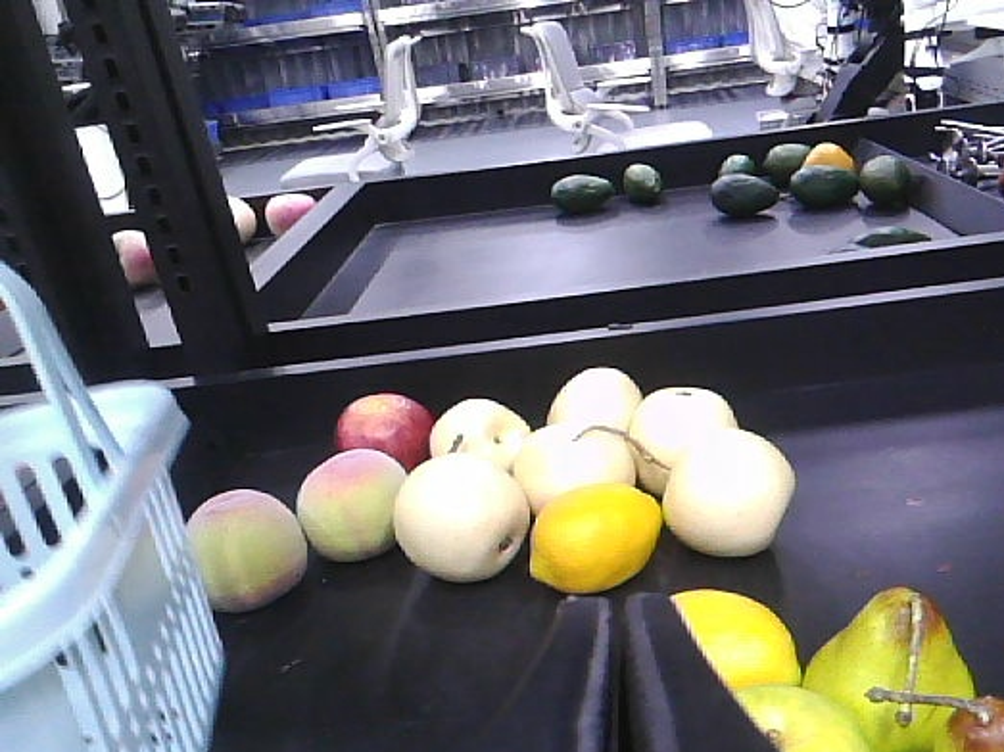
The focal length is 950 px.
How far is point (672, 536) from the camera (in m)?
0.64
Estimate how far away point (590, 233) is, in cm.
140.1
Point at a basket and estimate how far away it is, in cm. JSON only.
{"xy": [108, 637], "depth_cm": 34.1}
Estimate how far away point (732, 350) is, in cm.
82.3
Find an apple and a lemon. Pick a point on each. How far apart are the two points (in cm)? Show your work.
Apple: at (457, 509), depth ≈ 59.3 cm
Lemon: at (596, 536), depth ≈ 57.1 cm
Difference in the image plane ≈ 8.8 cm
Depth difference = 59.3 − 57.1 = 2.2 cm
Total distance = √(difference in the image plane² + depth difference²) = √(8.8² + 2.2²) = 9.1 cm
